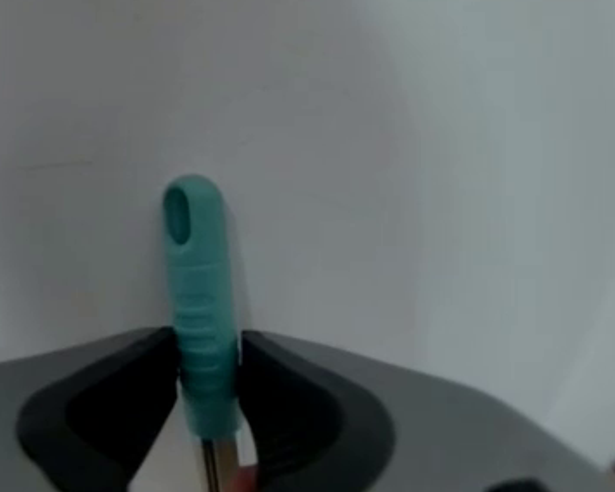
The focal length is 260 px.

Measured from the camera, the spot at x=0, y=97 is 4.7 cm away.
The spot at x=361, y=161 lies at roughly 11.2 cm from the camera.
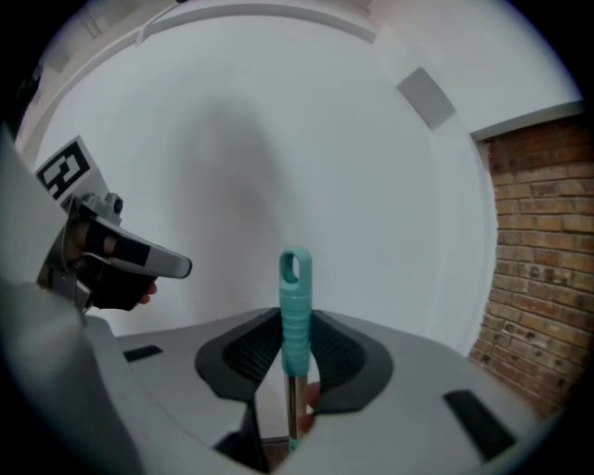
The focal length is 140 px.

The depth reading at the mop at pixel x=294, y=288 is 9.3 cm.
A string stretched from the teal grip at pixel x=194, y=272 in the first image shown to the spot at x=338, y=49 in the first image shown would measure 10.6 cm.
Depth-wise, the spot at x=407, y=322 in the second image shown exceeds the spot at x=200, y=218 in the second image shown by 13.3 cm.
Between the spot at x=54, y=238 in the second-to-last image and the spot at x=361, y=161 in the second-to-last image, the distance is 13.8 cm.
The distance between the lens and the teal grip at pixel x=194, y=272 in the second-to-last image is 8.9 cm.
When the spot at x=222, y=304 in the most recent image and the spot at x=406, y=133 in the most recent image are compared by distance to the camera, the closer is the spot at x=222, y=304 in the most recent image.
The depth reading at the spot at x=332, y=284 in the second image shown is 29.0 cm.
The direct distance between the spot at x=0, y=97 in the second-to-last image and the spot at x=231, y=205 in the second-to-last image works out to 11.5 cm.
